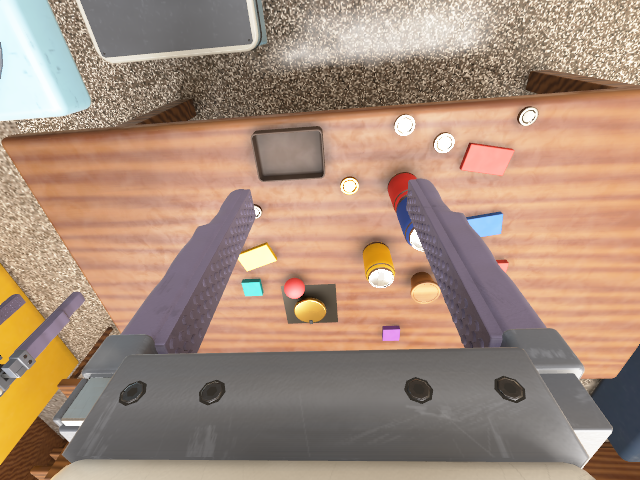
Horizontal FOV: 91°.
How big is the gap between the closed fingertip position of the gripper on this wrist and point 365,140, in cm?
51.2

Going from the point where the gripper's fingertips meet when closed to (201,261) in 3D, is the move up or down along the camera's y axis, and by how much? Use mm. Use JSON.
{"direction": "down", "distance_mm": 29}

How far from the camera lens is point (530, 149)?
2.092ft

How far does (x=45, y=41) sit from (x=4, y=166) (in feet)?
5.958

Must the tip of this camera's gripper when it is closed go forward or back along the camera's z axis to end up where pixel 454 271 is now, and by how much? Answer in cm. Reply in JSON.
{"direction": "back", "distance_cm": 6.8}

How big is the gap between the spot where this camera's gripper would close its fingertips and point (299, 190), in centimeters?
54.6

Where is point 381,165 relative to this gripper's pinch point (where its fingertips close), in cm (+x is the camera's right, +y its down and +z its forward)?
(12.5, -13.6, 49.9)

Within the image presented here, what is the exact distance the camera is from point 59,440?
305.2cm

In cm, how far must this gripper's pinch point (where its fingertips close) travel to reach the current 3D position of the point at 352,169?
52.6

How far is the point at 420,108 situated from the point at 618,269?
2.212 ft

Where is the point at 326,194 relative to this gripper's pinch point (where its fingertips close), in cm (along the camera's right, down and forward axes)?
(1.0, -8.0, 54.0)

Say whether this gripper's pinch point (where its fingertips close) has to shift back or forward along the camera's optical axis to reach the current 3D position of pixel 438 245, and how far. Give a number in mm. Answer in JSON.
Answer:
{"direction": "back", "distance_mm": 53}

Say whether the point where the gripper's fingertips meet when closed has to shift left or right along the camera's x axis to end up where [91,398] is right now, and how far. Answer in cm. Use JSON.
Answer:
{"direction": "left", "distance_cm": 5.4}

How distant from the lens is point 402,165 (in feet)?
2.180

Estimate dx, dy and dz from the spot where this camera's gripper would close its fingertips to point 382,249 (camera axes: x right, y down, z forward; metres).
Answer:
(0.141, 0.044, 0.566)

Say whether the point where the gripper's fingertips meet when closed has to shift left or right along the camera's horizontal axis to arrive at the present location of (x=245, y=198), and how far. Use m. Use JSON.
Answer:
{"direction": "left", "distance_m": 0.042}

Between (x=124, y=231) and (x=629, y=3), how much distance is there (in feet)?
5.934

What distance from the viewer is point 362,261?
80.6 centimetres

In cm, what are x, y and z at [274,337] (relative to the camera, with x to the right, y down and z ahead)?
(-14.1, 30.3, 97.9)

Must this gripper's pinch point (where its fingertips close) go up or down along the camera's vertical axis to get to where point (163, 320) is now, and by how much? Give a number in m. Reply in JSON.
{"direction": "down", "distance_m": 0.044}
